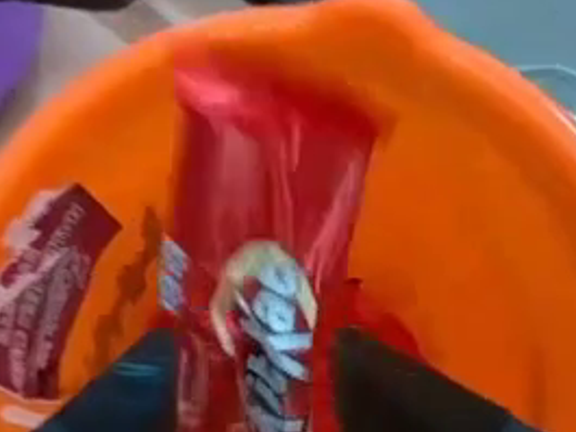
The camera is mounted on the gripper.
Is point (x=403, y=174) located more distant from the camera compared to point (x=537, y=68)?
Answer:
No
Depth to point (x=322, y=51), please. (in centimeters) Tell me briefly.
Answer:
Estimated at 18.5 centimetres.
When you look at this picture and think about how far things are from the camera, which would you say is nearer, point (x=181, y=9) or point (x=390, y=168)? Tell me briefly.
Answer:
Should be point (x=390, y=168).
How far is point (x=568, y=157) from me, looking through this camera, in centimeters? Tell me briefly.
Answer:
16.7 centimetres, roughly.
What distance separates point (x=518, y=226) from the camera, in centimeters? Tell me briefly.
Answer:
Looks like 18.8 centimetres.
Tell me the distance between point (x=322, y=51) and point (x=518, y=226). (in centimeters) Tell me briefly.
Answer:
Close to 6.7 centimetres.
